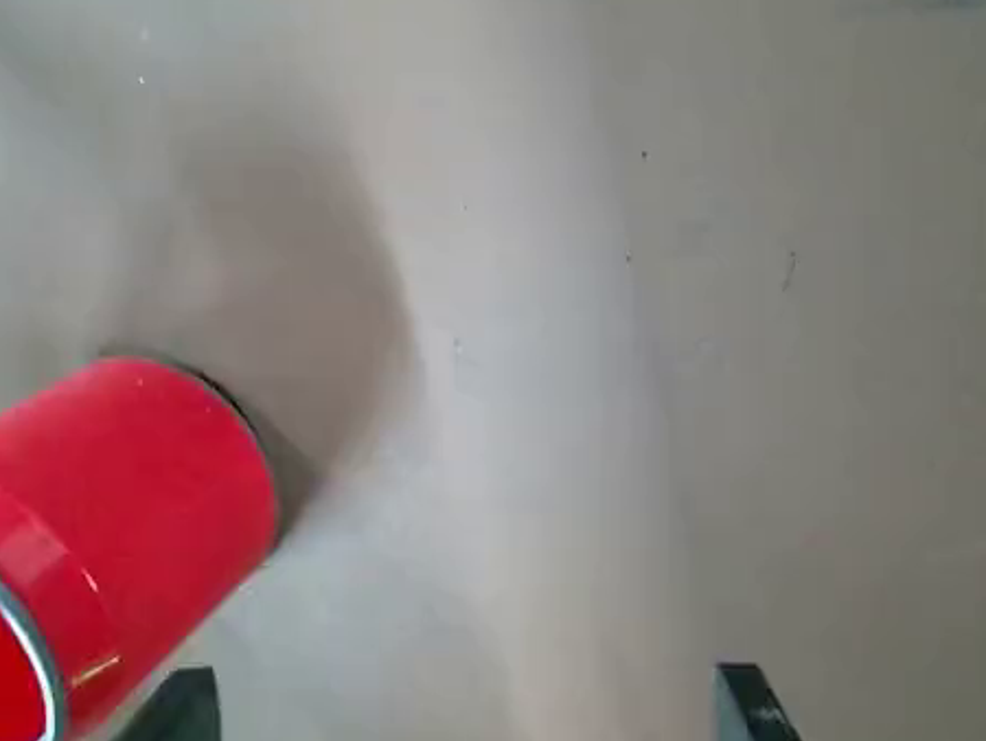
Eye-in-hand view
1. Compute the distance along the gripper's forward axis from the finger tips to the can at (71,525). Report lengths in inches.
10.3 inches
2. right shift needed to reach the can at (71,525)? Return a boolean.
false
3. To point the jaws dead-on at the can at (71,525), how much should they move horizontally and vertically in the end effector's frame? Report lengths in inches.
8.6 inches to the left, then 2.0 inches down
